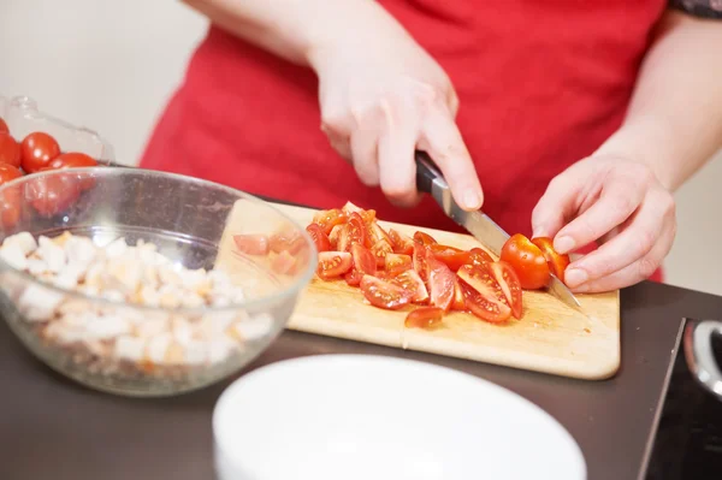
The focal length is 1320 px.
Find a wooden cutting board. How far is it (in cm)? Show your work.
Position in the image: (461, 332)
Opposite edges: (219, 260), (616, 354)
Apparent size = √((616 - 219)² + (354 - 260)²) = 408 px
True size ≈ 27.5 cm
Depth = focal length × true size / apparent size = 1320 × 27.5 / 408 = 89.0 cm
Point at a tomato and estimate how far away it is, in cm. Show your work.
Position in the image: (508, 285)
Opposite edges: (498, 261), (520, 318)
Apparent size = √((520 - 498)² + (318 - 261)²) = 61 px
True size ≈ 4.3 cm
Depth = focal length × true size / apparent size = 1320 × 4.3 / 61 = 93.0 cm
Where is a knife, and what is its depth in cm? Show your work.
Position in the image: (475, 220)
Opposite edges: (415, 158), (580, 310)
Apparent size = √((580 - 415)² + (310 - 158)²) = 224 px
True size ≈ 17.5 cm
Depth = focal length × true size / apparent size = 1320 × 17.5 / 224 = 103.1 cm
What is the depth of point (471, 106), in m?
1.173
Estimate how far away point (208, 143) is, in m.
1.212
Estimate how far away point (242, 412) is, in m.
0.716
